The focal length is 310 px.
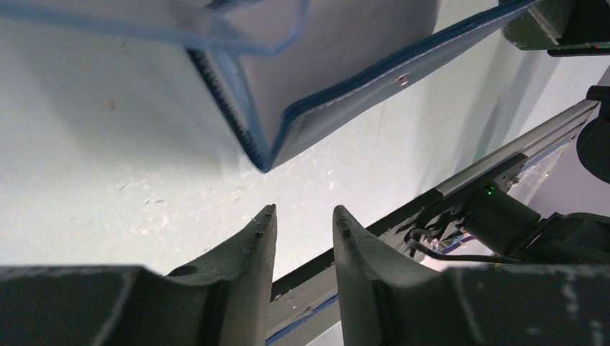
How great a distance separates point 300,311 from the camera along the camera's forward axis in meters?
0.275

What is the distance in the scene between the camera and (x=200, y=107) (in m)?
0.122

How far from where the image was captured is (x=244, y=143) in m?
0.144

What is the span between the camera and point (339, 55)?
0.147 metres

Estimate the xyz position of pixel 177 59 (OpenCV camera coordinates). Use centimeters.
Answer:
(-4.5, -4.0, 10.7)

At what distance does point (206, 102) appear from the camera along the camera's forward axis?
0.122 m

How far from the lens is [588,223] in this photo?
289 millimetres

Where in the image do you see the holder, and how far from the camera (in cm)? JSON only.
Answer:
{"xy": [360, 65], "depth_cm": 15.8}

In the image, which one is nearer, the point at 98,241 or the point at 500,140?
the point at 98,241

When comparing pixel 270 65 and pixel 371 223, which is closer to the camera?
pixel 270 65

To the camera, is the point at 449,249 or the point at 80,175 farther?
the point at 449,249

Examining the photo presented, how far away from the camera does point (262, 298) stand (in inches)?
3.86

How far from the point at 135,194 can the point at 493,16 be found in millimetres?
162

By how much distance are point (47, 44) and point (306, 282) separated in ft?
0.722

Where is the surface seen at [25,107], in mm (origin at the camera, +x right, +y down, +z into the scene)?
(-84, -19, 91)

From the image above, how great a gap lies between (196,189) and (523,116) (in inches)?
13.98

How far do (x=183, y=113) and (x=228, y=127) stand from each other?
2.1 centimetres

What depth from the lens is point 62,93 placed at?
0.094 m
